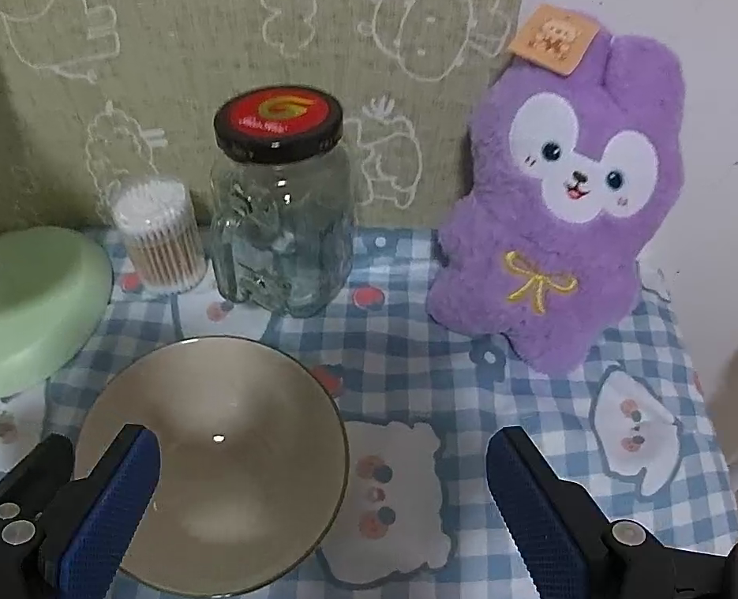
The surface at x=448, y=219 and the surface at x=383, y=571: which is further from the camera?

surface at x=448, y=219

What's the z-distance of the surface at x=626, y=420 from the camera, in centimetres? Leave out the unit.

28.7

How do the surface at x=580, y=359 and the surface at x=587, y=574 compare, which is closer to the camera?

surface at x=587, y=574

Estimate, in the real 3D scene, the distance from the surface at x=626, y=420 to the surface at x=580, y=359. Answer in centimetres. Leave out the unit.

5.3

